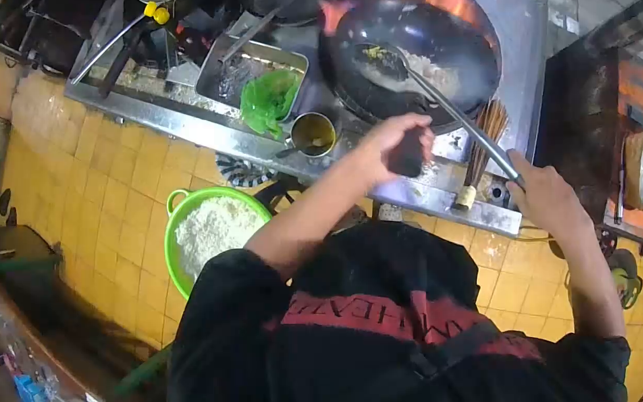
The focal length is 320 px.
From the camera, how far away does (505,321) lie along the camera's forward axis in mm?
1325

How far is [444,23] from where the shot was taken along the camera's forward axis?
650 millimetres

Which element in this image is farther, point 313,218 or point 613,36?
point 613,36

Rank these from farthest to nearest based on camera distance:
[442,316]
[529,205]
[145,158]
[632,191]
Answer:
[145,158]
[632,191]
[529,205]
[442,316]

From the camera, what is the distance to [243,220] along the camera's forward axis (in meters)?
0.841

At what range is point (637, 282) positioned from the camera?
3.388 ft

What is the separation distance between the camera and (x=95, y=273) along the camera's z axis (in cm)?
153.6

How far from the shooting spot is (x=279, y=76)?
0.728 m

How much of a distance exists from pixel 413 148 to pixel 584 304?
1.067ft

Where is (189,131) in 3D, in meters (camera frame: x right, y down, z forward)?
(-0.334, -0.163, 0.742)

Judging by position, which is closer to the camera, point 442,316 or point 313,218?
point 442,316

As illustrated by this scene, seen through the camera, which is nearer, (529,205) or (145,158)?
(529,205)

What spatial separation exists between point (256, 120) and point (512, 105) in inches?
25.71

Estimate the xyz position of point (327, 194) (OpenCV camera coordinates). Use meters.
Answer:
(0.008, -0.009, 0.417)

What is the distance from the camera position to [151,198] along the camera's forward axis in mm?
1465

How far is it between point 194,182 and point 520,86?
1414 millimetres

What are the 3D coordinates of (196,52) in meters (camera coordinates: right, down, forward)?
(-0.333, -0.363, 0.713)

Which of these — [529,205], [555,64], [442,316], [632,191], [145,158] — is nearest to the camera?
[442,316]

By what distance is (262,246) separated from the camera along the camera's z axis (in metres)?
0.406

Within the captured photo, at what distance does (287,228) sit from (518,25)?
0.846 m

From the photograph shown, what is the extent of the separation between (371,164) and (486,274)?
1213mm

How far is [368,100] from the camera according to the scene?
0.684 meters

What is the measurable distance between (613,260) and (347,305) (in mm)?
1669
